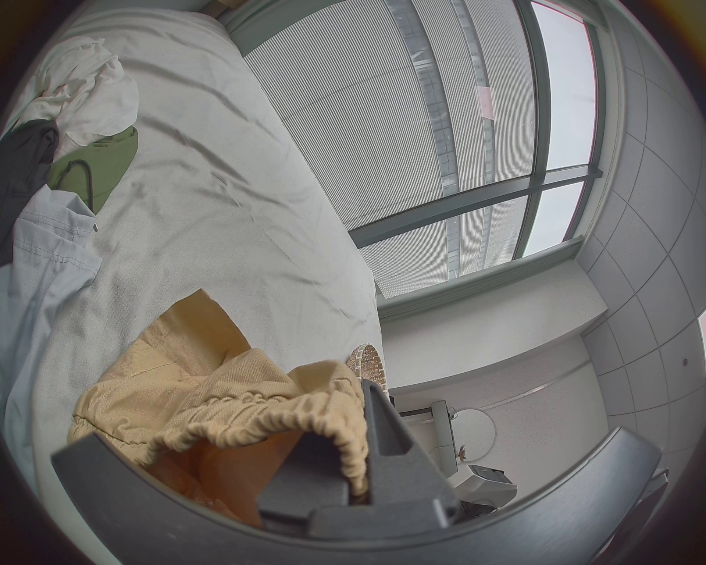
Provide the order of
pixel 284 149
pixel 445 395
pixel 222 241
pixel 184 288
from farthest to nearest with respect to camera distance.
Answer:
1. pixel 445 395
2. pixel 284 149
3. pixel 222 241
4. pixel 184 288

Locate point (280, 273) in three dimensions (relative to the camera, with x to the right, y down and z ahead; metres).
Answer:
(-0.177, -0.023, 0.450)

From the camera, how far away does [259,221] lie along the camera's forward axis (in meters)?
0.419

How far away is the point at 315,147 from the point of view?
0.965 metres

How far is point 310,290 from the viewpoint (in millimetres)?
576

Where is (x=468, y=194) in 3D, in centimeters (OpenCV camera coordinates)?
(87.4, -66.4, 122.6)

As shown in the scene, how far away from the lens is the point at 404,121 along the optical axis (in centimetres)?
88.3

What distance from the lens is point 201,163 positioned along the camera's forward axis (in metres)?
0.274

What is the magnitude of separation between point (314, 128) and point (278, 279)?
96.4 centimetres

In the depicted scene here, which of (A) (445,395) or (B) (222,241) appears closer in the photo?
(B) (222,241)

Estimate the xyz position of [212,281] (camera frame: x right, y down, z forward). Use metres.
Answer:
(-0.231, -0.002, 0.272)

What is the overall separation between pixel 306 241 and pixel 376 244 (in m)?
0.950

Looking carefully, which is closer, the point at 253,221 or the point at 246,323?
the point at 246,323

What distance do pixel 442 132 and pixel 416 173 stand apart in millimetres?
325

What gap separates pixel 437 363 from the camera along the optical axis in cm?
175.2

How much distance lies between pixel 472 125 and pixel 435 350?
6.415 feet

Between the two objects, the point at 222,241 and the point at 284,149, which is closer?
the point at 222,241

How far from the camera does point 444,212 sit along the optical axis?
1237 mm

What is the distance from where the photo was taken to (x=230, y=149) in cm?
35.7

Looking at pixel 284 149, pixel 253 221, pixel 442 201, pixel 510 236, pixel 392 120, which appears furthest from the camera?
pixel 510 236

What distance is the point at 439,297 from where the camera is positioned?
6.206 ft

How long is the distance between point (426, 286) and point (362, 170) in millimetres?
1338

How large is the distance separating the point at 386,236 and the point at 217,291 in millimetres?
1260
